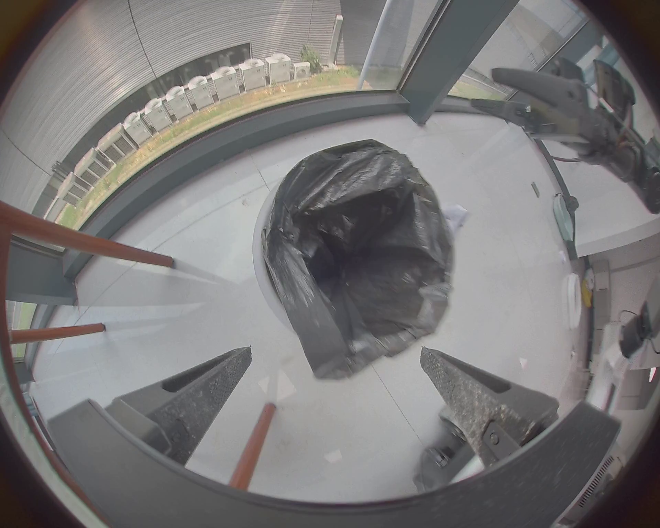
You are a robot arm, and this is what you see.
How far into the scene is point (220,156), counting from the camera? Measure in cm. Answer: 39.0 centimetres.
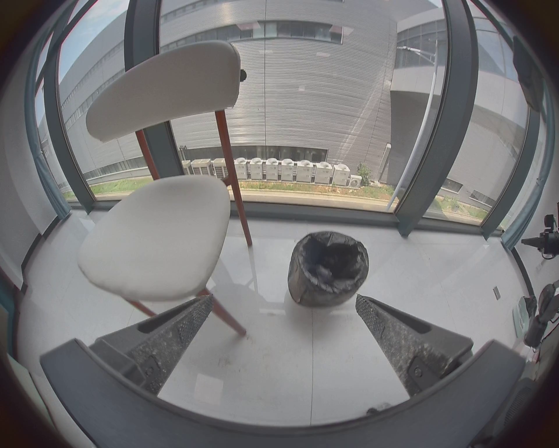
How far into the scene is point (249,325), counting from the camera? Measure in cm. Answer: 49.6 centimetres.
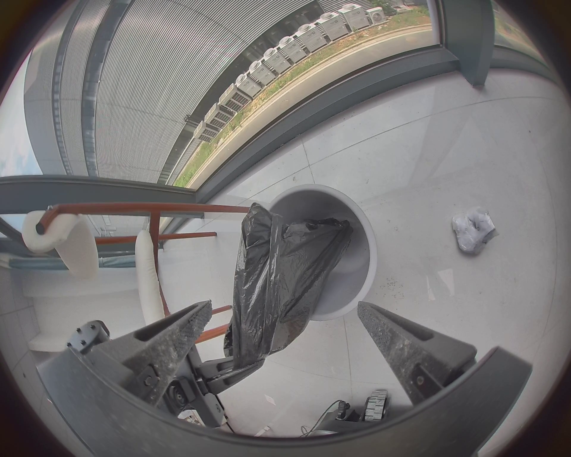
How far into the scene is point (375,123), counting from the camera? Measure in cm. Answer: 36.5 centimetres.
